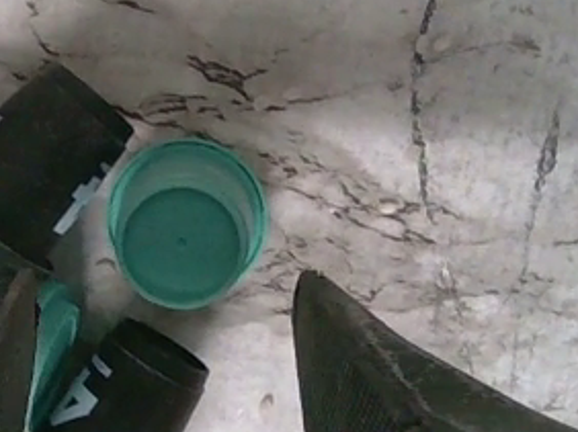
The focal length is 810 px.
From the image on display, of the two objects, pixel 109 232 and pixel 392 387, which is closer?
pixel 392 387

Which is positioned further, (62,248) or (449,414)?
(62,248)

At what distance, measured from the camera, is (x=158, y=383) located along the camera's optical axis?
6.77 inches

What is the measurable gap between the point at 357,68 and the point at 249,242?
2.14 inches

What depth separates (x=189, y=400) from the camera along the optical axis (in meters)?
0.177

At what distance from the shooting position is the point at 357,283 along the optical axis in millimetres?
197

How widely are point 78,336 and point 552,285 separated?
0.114 metres

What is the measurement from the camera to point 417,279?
19.8 centimetres

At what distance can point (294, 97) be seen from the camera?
18.7 cm

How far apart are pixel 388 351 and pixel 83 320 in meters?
0.105

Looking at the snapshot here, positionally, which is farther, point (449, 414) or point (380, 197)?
point (380, 197)

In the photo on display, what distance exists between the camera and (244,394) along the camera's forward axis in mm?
199

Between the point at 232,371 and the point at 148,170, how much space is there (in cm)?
6.1

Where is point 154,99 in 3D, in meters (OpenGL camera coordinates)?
(-0.031, 0.027, -0.184)

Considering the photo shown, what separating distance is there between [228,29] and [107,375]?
8.2 centimetres

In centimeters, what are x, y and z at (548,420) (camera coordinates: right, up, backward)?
(2.7, -2.2, -8.9)

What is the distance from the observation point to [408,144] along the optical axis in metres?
0.191

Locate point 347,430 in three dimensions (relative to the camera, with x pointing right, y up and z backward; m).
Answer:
(0.007, -0.029, -0.110)

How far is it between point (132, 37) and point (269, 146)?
0.132ft

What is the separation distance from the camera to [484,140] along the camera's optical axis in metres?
0.193

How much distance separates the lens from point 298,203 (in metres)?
0.192
